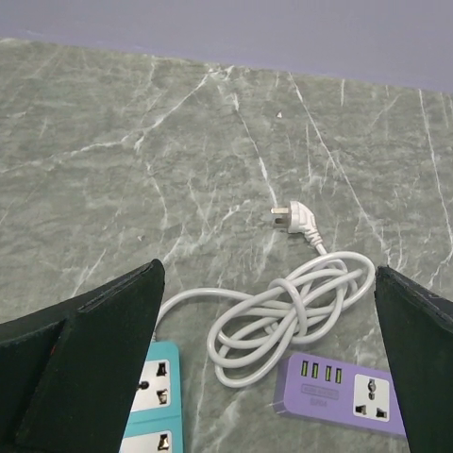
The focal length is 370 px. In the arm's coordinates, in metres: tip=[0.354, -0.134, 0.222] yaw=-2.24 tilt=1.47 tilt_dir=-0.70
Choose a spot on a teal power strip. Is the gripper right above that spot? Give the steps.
Teal power strip: pixel (155, 428)
Where the gripper would land: (204, 375)
Gap right in the picture ≈ -0.032 m
Gap up in the picture ≈ -0.045 m
Picture right, in the arm's axes = (cos(yaw), sin(yaw)) = (cos(-2.24), sin(-2.24)) = (-0.620, -0.784)
Picture up, in the arm's axes = (-sin(yaw), cos(yaw)) = (0.784, -0.620)
Move = gap right × picture right + gap up × picture up = -0.032 × (-0.620, -0.784) + (-0.045) × (0.784, -0.620) = (-0.015, 0.053) m
New position = tip + move = (0.354, -0.134) + (-0.015, 0.053) = (0.339, -0.081) m
Distance to move = √((-0.015)² + 0.053²) = 0.055 m
Lined up (within 0.02 m)? 0.055 ≥ 0.02, so no
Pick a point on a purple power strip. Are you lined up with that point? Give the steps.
Purple power strip: pixel (323, 389)
Where the gripper would land: (204, 375)
Gap right in the picture ≈ 0.097 m
Gap up in the picture ≈ -0.010 m
Picture right, in the arm's axes = (cos(yaw), sin(yaw)) = (cos(-2.24), sin(-2.24)) = (-0.620, -0.784)
Picture up, in the arm's axes = (-sin(yaw), cos(yaw)) = (0.784, -0.620)
Move = gap right × picture right + gap up × picture up = 0.097 × (-0.620, -0.784) + (-0.010) × (0.784, -0.620) = (-0.068, -0.070) m
New position = tip + move = (0.354, -0.134) + (-0.068, -0.070) = (0.286, -0.204) m
Distance to move = √((-0.068)² + (-0.070)²) = 0.098 m
Lined up (within 0.02 m)? 0.098 ≥ 0.02, so no
